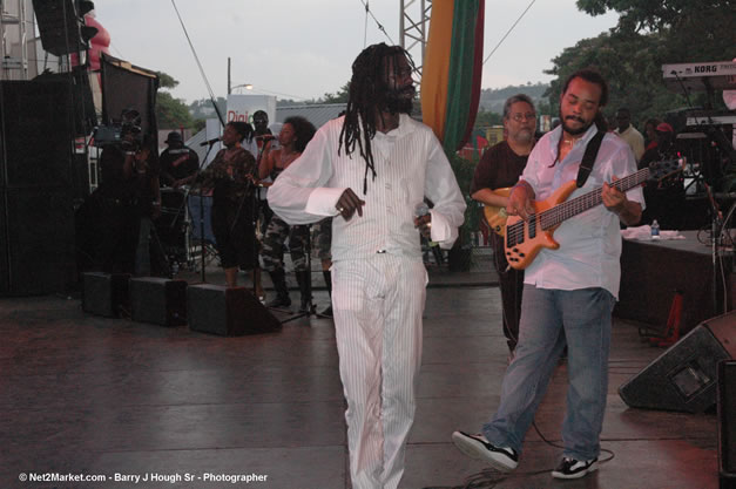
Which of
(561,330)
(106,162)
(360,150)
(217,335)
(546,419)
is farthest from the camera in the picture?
(106,162)

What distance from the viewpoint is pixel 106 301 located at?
1069 cm

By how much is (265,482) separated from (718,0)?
88.8ft

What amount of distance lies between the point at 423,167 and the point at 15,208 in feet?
31.6

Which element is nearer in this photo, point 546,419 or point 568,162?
point 568,162

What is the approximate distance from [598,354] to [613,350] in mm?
3683

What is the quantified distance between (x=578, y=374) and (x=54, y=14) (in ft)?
36.1

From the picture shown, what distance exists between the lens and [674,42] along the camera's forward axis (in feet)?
92.9

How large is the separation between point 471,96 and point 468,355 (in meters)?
3.97

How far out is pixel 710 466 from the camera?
16.1 feet

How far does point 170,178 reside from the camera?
14.8 metres

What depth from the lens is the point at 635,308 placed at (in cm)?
911

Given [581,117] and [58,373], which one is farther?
[58,373]

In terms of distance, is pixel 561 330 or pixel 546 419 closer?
pixel 561 330

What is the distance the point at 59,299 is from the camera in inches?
494

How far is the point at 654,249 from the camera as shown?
28.4 ft

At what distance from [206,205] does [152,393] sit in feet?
28.7

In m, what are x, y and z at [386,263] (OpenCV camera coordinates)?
(0.08, 0.08, 4.04)

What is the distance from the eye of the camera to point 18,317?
1098cm

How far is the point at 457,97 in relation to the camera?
11062 millimetres

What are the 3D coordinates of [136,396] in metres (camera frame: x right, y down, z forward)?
(-1.57, 1.03, 6.76)

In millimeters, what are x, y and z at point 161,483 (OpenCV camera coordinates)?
(-998, 1157, 4824)

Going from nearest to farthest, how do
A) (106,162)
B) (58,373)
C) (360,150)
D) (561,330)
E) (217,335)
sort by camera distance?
(360,150) → (561,330) → (58,373) → (217,335) → (106,162)
